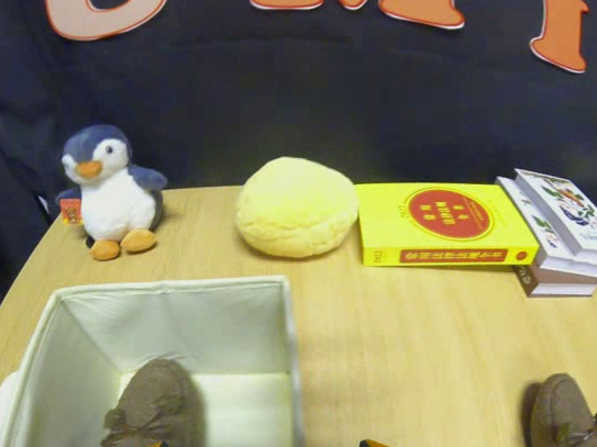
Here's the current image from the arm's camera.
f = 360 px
Prompt: distance from camera to the point at x=378, y=317?
Response: 42.0 cm

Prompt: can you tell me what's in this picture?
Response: a plush penguin, a fluffy yellow rounded thing, a thick yellow book and a stack of other books sit on a wooden table, with an open white bin holding a brown item in front and another brown item at the right.

Prompt: Distance, the point @ x=422, y=356 to the point at x=378, y=317?
Response: 7.8 cm

Prompt: Need depth of the point at x=531, y=122 from the camera.
Response: 62.4 cm

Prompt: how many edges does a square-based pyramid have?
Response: eight edges

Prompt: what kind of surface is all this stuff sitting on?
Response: a light wood tabletop

Prompt: What's the depth to the point @ x=422, y=356?
Response: 37.0 cm

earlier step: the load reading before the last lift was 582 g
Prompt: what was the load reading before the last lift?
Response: it was 582 g.

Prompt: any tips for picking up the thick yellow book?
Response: grip it firmly, keep it closed

